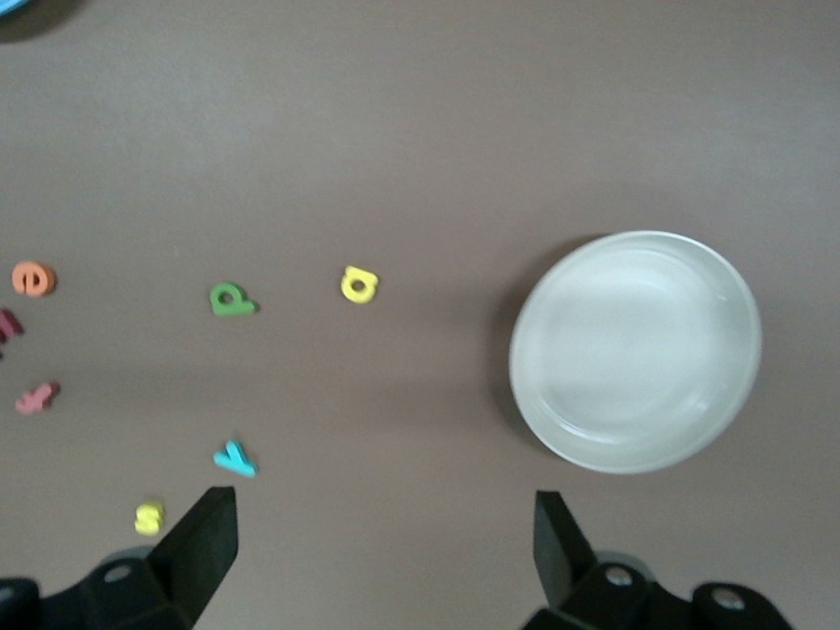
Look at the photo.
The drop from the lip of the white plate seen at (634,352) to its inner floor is 0.02 metres.
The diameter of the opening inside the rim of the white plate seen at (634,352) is 0.19 metres.
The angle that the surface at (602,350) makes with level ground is 1 deg.
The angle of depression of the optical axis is 77 deg.
